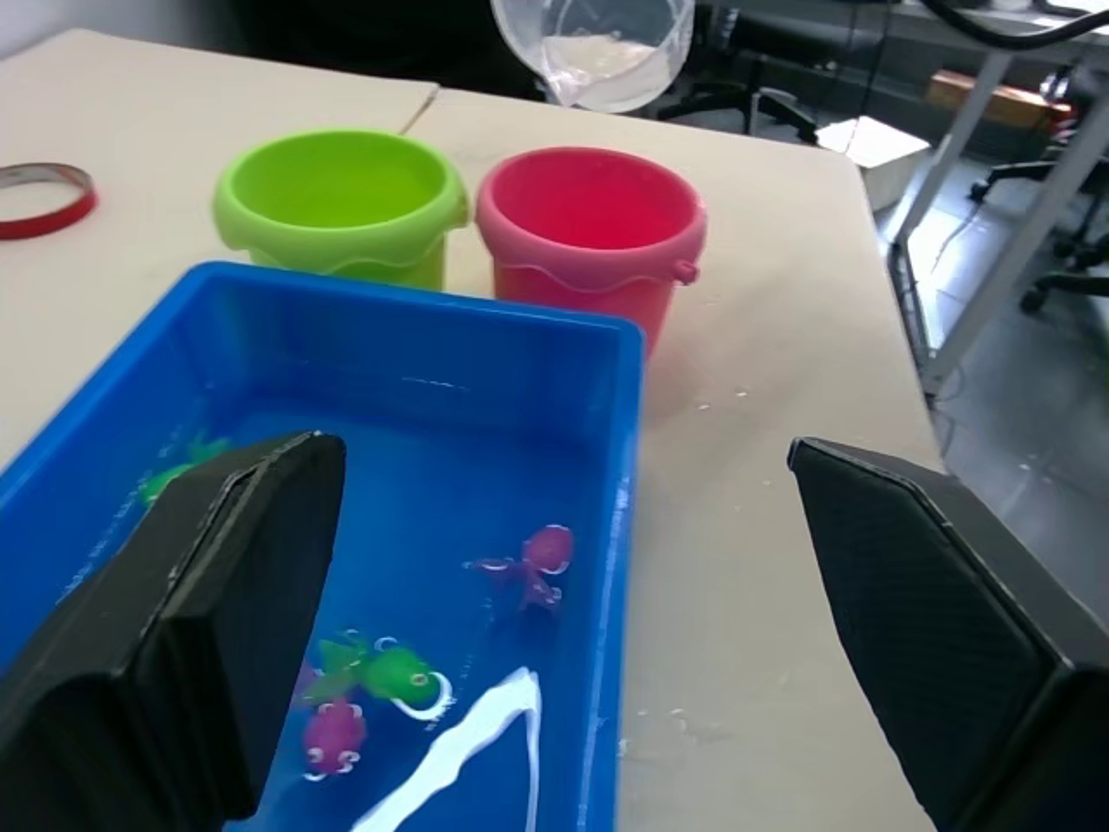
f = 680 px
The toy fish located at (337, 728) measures 1.8 cm across.
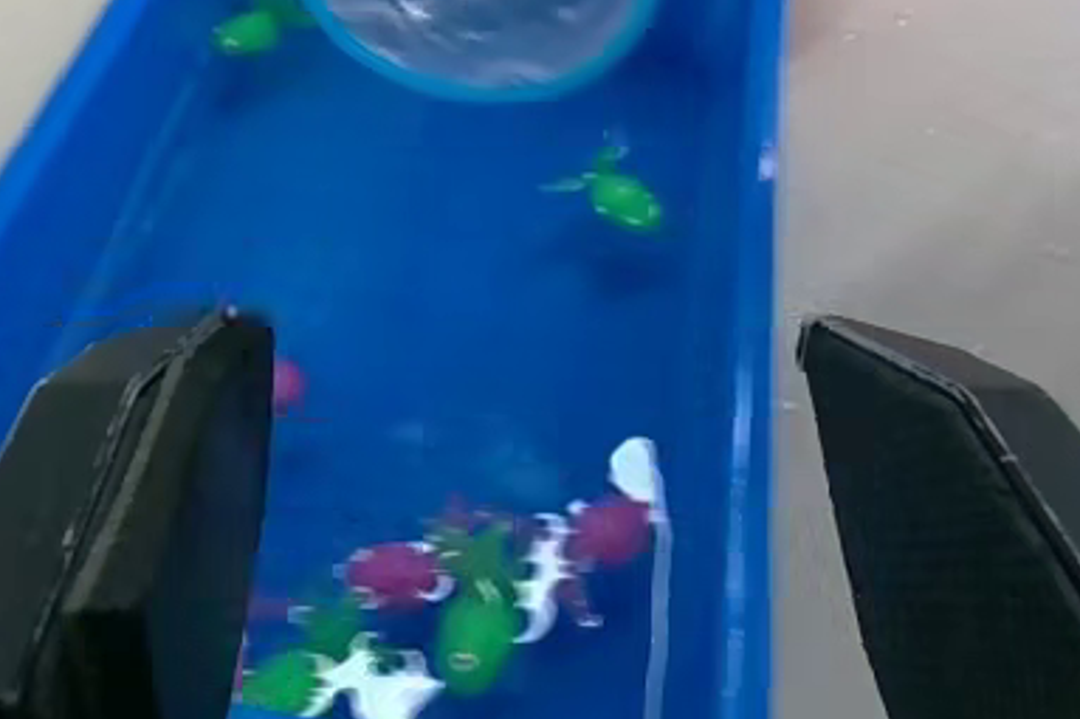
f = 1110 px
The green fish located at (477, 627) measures 1.7 cm across.
